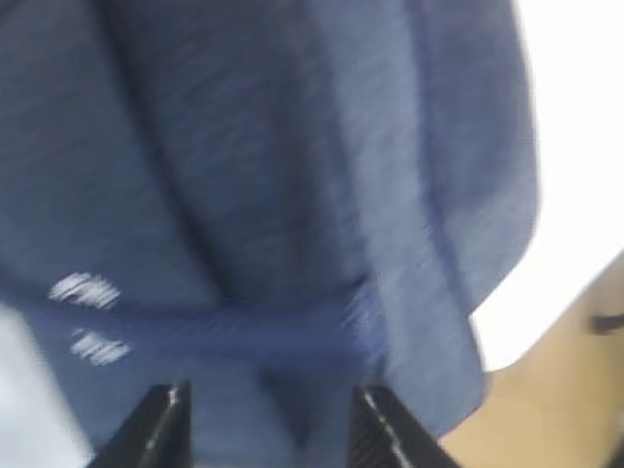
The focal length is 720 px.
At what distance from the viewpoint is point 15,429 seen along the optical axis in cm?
32.8

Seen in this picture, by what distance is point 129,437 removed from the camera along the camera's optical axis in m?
0.10

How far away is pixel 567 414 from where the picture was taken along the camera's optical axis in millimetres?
1937

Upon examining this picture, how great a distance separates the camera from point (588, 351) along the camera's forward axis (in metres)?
2.04

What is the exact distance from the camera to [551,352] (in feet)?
6.24

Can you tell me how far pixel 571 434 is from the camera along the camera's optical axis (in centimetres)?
194.7

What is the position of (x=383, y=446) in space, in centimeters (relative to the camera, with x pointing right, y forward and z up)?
(0.9, 9.6, -2.8)

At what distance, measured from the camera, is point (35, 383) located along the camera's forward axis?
0.34 m

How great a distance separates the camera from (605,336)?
2126 millimetres

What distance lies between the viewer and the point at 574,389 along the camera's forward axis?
1977mm
